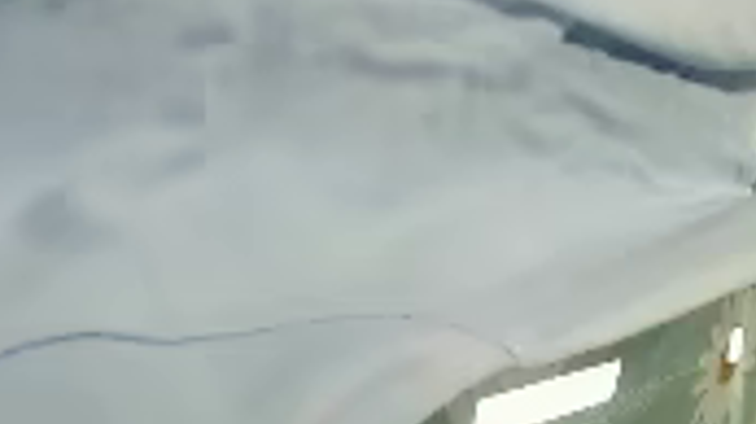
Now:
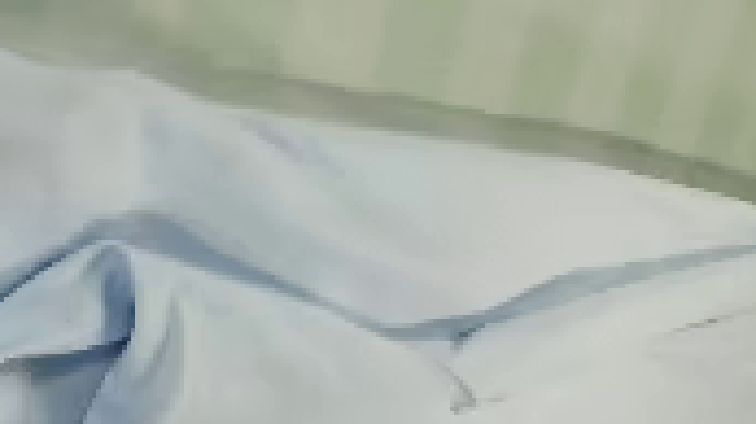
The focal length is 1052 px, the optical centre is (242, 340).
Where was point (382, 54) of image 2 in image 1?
out of view
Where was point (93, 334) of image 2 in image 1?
out of view
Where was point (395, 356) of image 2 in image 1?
out of view
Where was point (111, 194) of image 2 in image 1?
out of view
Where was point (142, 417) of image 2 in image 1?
out of view
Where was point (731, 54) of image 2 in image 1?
out of view
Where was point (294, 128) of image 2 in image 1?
out of view
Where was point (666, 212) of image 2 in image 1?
out of view
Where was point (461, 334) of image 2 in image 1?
out of view
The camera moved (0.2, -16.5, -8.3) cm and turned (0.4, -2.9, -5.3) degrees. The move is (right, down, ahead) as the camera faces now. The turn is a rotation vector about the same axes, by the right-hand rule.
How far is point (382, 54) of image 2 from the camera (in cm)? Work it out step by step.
In image 1: out of view, so can't triangulate
Depth by eye ≈ 32.3 cm
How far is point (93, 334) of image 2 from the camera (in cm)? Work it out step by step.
In image 1: out of view, so can't triangulate
Depth by eye ≈ 29.1 cm
